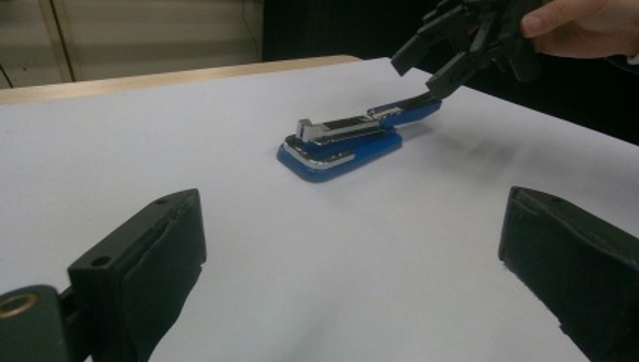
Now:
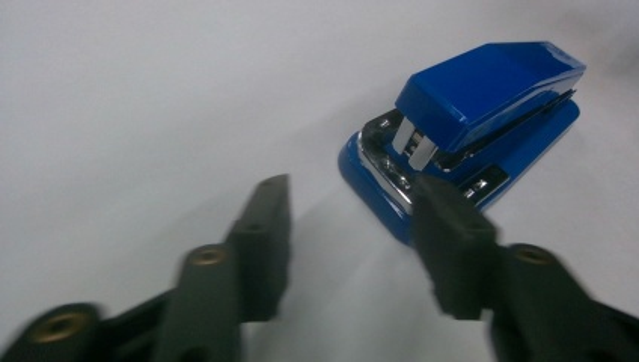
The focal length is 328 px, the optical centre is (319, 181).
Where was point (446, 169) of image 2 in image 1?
[319, 143]
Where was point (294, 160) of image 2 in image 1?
[257, 155]
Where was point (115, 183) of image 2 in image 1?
[173, 161]
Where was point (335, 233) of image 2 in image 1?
[276, 177]
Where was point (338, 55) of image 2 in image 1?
[280, 121]
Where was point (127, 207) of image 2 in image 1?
[180, 168]
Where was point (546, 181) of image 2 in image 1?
[384, 165]
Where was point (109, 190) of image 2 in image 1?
[171, 163]
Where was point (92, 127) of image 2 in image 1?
[160, 144]
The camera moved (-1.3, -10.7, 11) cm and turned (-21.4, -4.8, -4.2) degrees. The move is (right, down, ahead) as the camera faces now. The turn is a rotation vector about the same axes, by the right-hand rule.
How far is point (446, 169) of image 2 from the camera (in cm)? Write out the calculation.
In image 1: (319, 143)
Lens distortion: small
With the camera's turn undone = (319, 143) rotated by (21.4, 4.8, 4.2) degrees = (357, 7)
Shift in y = 7 − 169 = -162 px
Pixels from centre = 7 − 181 = -174 px
Depth = (focal length × move down − pixels from centre × move ahead) / shift = (328 × (-10.7) − (-174) × 11) / (-162) = (-3509.6 − (-1914)) / (-162) = -1595.6 / (-162) = 9.8 cm
